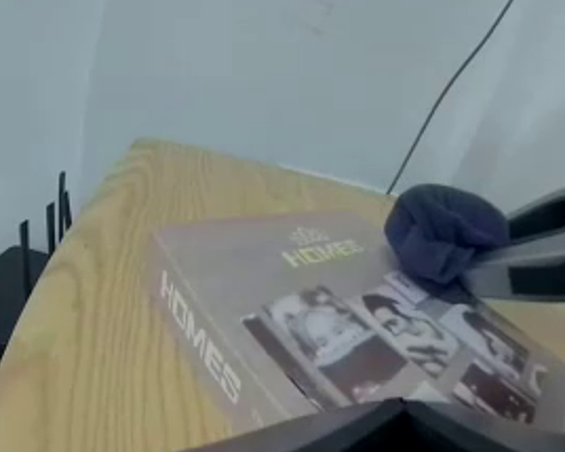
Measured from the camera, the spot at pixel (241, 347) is 12.3 cm away.
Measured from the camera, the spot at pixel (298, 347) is 12.9 cm away.
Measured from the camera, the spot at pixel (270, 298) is 15.1 cm away.
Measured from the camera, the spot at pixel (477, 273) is 15.7 cm away.
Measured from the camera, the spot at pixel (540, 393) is 12.0 cm away.
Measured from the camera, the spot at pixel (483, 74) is 51.7 cm away.
